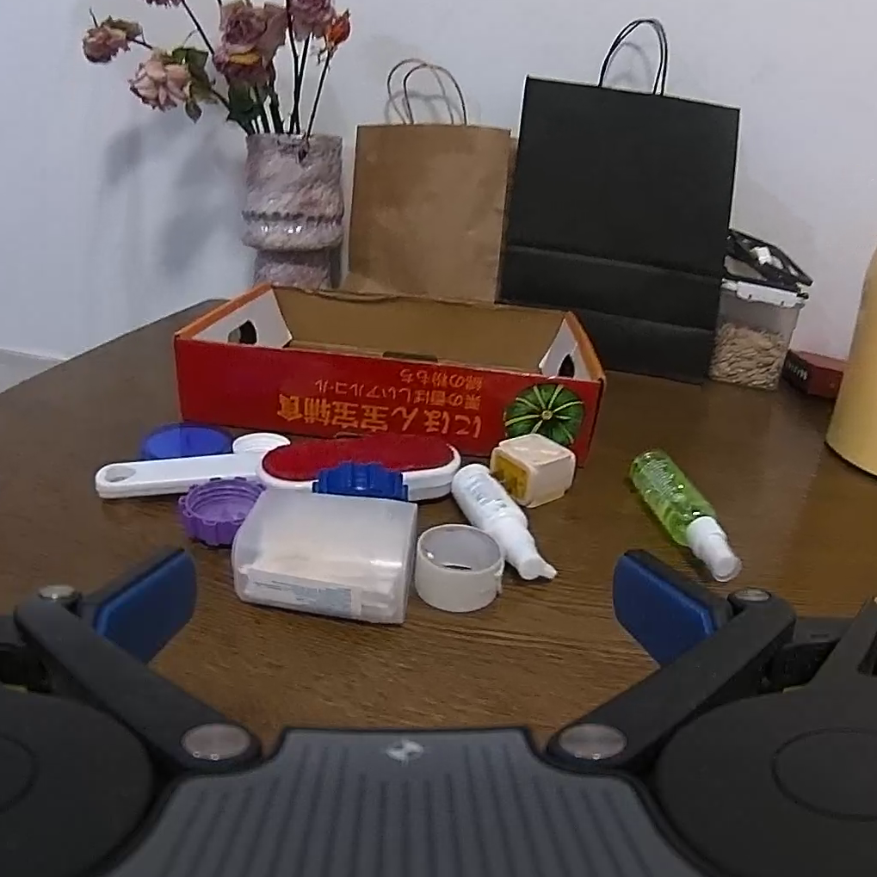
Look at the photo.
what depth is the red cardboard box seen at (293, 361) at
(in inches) 18.4
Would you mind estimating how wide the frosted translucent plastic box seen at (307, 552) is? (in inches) 3.4
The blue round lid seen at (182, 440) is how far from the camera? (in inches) 17.2
